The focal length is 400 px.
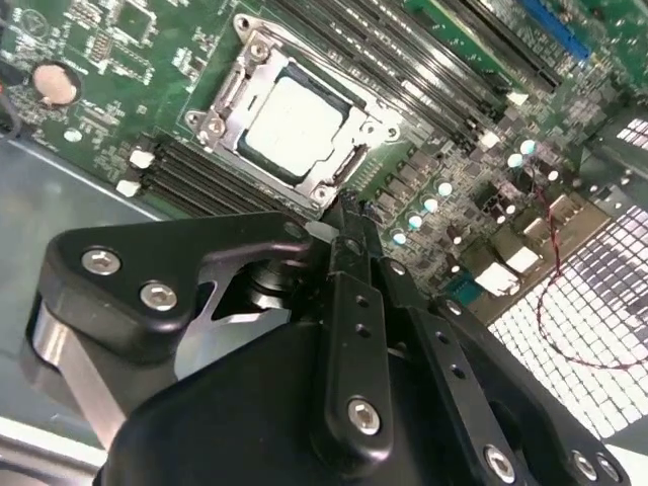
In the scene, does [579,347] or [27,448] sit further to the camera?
[579,347]

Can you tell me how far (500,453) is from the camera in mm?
66

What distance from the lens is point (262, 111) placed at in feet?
0.686

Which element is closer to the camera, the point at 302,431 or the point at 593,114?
the point at 302,431

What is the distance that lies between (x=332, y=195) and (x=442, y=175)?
0.066m

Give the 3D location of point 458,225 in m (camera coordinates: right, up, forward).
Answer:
(0.086, 0.010, 0.254)

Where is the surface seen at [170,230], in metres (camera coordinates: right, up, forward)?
(-0.033, 0.002, 0.087)

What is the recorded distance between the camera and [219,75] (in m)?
0.207

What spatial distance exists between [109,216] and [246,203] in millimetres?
76

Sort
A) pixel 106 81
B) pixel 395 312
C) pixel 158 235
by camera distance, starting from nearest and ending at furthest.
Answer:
pixel 158 235
pixel 395 312
pixel 106 81

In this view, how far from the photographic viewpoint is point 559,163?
0.762 feet

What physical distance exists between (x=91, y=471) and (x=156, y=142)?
0.498 feet

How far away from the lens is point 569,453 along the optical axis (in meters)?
0.078

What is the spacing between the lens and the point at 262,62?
0.199 metres

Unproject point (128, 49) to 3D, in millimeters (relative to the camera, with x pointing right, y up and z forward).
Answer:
(-98, 97, 200)

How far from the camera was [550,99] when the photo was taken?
0.214 m

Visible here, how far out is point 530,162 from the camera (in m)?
0.232

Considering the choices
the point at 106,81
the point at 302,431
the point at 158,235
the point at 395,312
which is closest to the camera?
the point at 302,431

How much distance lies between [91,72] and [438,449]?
231 millimetres

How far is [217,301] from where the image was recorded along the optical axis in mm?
96

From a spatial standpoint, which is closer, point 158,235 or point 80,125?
point 158,235

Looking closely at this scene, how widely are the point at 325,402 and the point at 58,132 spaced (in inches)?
9.22

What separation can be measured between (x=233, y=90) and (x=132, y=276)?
159 millimetres
